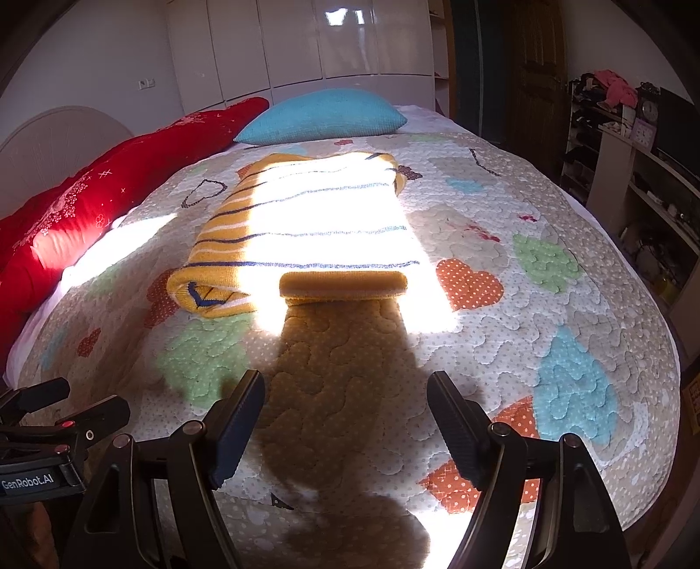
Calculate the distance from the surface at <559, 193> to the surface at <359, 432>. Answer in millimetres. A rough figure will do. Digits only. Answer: 447
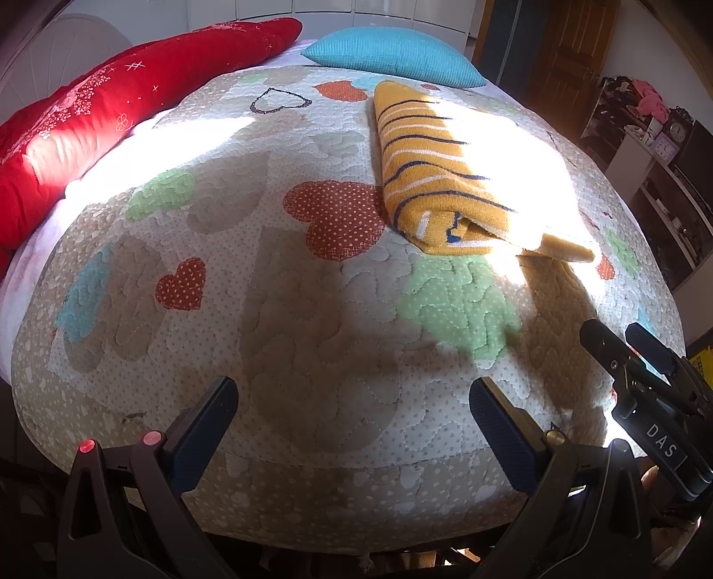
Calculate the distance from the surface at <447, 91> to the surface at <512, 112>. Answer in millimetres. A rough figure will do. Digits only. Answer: 156
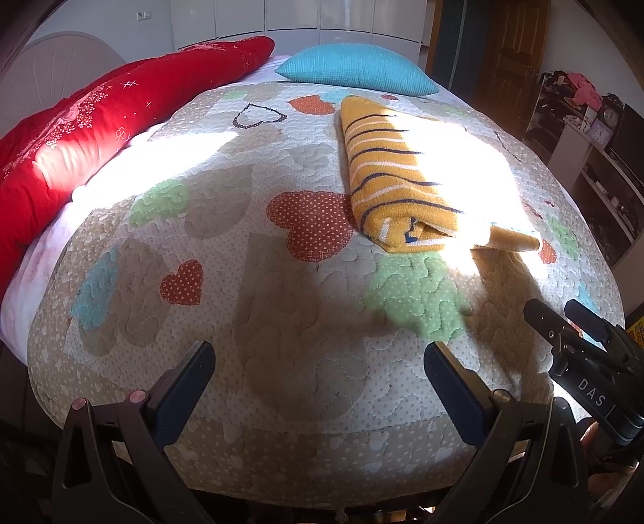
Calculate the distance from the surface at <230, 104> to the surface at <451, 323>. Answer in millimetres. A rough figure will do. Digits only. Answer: 572
